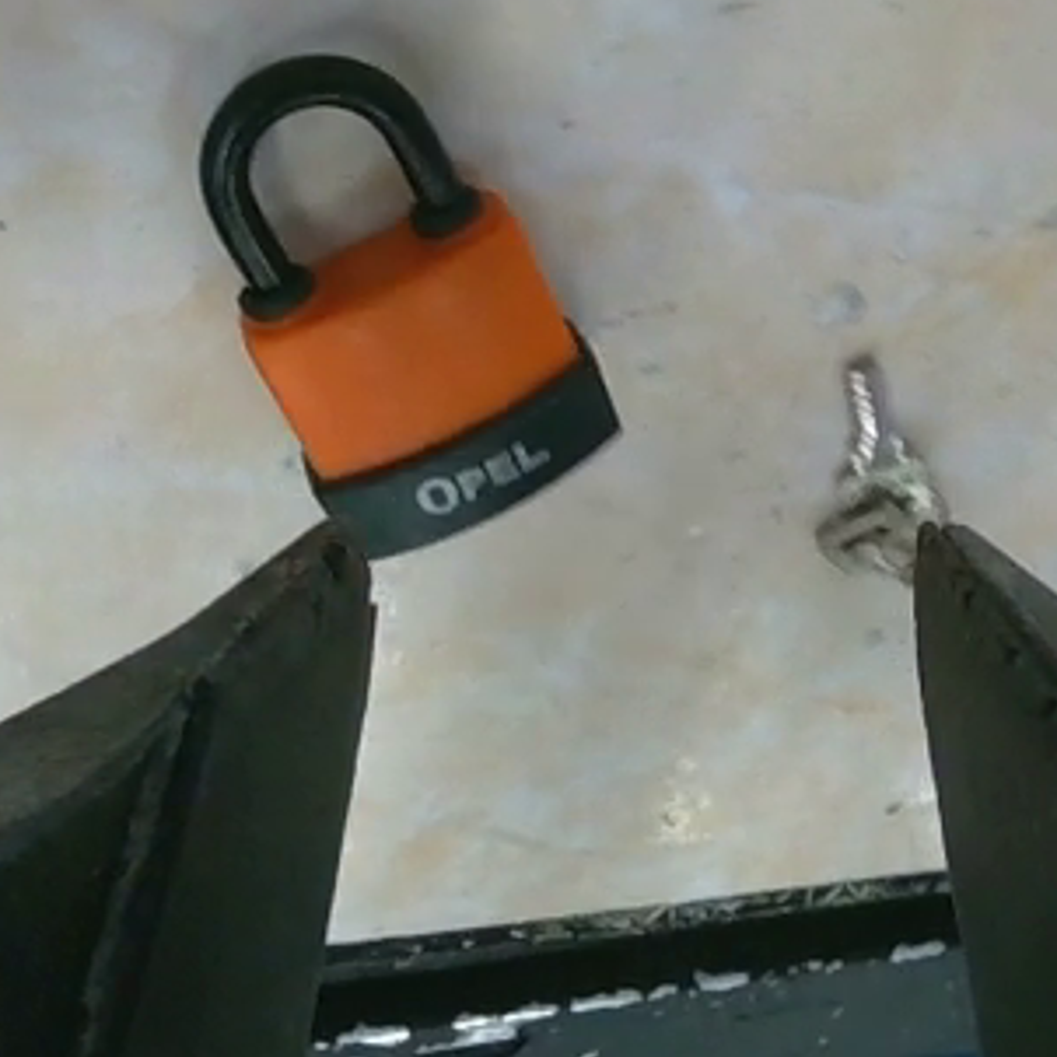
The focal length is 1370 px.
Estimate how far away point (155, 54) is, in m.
0.176
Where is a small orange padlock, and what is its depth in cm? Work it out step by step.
Pixel: (421, 358)
Endpoints: (273, 65), (497, 513)
Apparent span = sqrt((497 - 273)**2 + (513 - 65)**2) = 501 px
Physical span ~ 7.1 cm
Depth = focal length * physical span / apparent span = 1370 * 7.1 / 501 = 19.4 cm
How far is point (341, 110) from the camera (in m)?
0.188
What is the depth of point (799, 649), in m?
0.291
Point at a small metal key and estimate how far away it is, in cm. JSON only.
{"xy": [887, 498], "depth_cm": 26.9}
